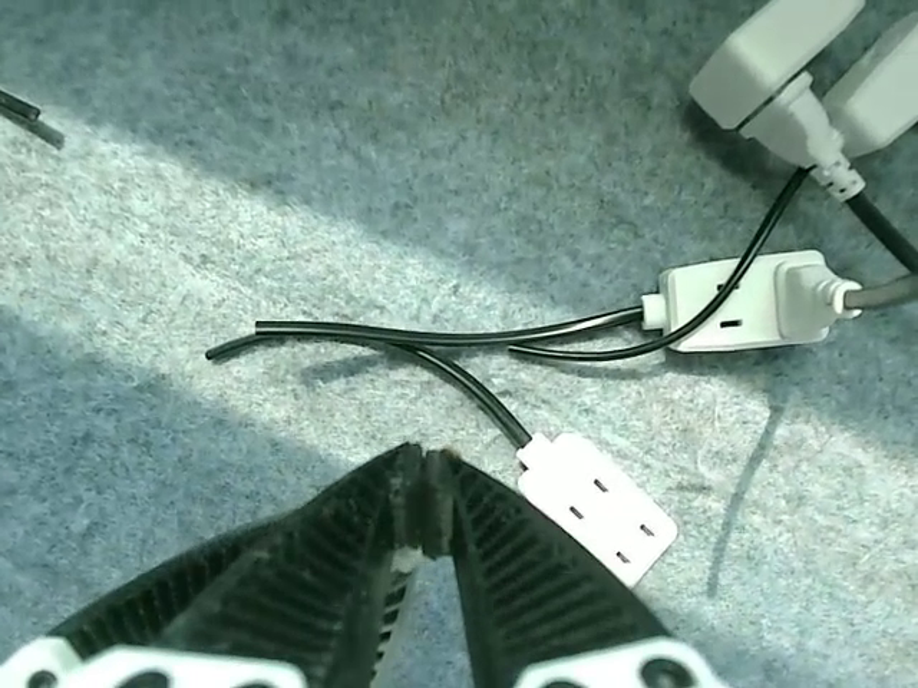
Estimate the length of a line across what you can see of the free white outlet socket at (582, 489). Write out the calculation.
Physical size ≈ 5.9 cm
Opposite edges: (530, 443), (659, 557)
Apparent size = √((659 − 530)² + (557 − 443)²) = 172 px
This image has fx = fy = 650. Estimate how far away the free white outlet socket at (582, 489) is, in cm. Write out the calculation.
Distance = focal length × physical size ÷ apparent size = 650 × 5.9 ÷ 172 = 22.3 cm
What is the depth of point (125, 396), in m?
0.216
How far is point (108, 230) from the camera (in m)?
0.207
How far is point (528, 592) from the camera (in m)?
0.089
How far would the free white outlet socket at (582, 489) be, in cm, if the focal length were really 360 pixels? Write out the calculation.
Distance = focal length × physical size ÷ apparent size = 360 × 5.9 ÷ 172 = 12.3 cm
